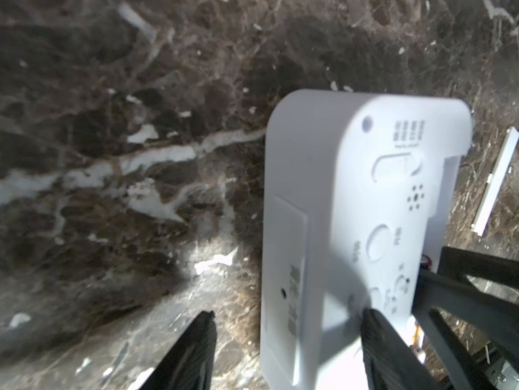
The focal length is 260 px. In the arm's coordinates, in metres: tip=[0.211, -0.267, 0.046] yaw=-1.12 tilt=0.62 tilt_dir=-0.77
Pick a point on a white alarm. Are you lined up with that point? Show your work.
White alarm: pixel (362, 154)
Where the gripper would land if lowered straight down: (284, 321)
Gap right in the image: about 0.016 m
Gap up in the image: about 0.059 m
Image right, in the arm's axes = (cos(yaw), sin(yaw)) = (cos(-1.12), sin(-1.12)) = (0.436, -0.900)
Image up, in the arm's axes = (-sin(yaw), cos(yaw)) = (0.900, 0.436)
Move = gap right * image right + gap up * image up = 0.016 * (0.436, -0.900) + 0.059 * (0.900, 0.436) = (0.060, 0.011) m
Target = tip + move = (0.211, -0.267) + (0.060, 0.011) = (0.271, -0.256) m
Length of the move = sqrt(0.060^2 + 0.011^2) = 0.061 m
Lined up (within 0.02 m)? 0.061 >= 0.02, so no
